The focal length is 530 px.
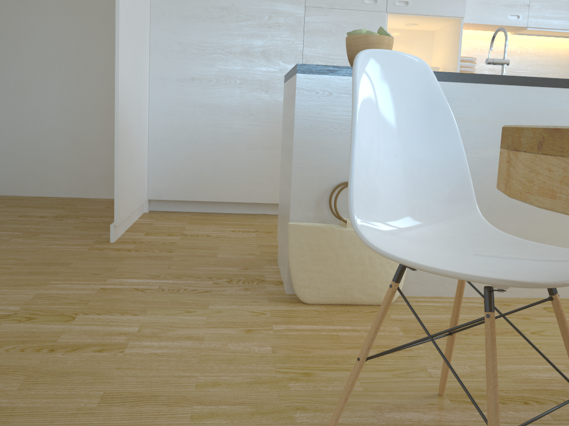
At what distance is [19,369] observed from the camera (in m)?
1.50

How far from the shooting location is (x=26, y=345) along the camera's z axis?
5.41ft

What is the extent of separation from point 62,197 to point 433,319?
3.44 m

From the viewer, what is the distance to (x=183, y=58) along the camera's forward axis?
3.75 metres

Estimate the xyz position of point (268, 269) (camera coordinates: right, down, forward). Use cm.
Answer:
(-8, 28, 258)

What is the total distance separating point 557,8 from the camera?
13.5ft

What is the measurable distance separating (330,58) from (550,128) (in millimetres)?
3585

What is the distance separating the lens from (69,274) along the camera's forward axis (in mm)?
2375

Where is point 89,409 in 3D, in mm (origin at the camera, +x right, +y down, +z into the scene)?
(-474, 479, 1318)

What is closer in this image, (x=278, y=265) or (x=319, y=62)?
(x=278, y=265)

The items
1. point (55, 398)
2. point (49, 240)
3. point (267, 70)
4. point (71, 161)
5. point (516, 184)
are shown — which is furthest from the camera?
point (71, 161)

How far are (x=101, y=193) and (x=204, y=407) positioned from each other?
346 centimetres

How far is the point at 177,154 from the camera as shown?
12.7 ft

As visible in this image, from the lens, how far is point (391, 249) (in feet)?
3.53

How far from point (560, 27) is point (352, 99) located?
383 cm

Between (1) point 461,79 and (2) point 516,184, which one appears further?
(1) point 461,79

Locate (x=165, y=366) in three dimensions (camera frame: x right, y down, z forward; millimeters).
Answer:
(-344, 443, 1554)

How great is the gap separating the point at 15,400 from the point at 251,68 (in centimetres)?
292

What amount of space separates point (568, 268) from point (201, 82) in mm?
3178

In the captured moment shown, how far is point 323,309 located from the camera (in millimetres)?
2078

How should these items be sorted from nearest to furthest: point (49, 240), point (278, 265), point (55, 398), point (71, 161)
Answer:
1. point (55, 398)
2. point (278, 265)
3. point (49, 240)
4. point (71, 161)

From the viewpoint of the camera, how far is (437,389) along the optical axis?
58.8 inches
